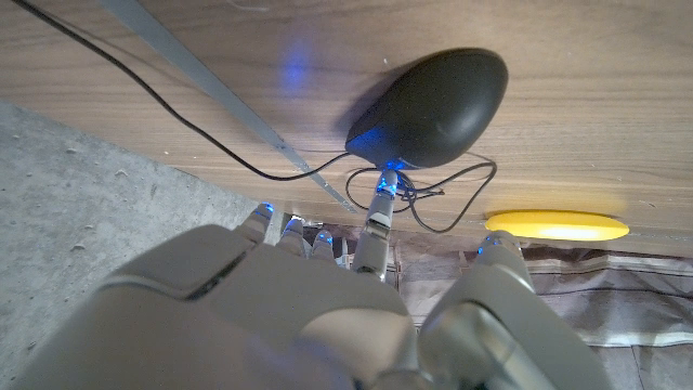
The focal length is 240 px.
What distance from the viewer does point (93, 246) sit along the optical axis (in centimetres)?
27.8

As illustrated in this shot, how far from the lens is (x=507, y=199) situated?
30.2 cm

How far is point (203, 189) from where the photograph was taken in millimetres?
421

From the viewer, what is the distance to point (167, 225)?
0.363 m

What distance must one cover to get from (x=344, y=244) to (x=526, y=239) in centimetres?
49.9

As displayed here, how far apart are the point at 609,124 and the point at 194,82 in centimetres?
24.6

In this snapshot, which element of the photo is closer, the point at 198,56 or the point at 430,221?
the point at 198,56

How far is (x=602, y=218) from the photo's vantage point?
1.018 ft

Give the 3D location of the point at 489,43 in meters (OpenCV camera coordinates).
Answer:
(0.057, -0.061, 0.100)

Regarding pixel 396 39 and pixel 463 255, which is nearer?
pixel 396 39

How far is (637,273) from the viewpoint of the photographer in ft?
2.068

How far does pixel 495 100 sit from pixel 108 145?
1.288ft

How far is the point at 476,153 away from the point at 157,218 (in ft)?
1.350

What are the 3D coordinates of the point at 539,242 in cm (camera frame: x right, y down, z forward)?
(49.2, 9.3, 63.0)

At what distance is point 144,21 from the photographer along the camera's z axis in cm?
11.1

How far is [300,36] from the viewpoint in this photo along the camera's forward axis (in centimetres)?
10.7

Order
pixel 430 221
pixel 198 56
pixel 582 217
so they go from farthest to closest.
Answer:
pixel 430 221
pixel 582 217
pixel 198 56

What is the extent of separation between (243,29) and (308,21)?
0.103 ft

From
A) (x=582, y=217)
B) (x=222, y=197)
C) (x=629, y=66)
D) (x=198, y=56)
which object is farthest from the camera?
(x=222, y=197)

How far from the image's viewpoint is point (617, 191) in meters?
0.235

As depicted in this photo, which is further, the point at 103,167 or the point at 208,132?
the point at 103,167

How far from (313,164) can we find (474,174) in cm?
16.4

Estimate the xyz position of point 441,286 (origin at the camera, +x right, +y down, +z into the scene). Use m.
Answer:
(0.246, 0.209, 0.659)
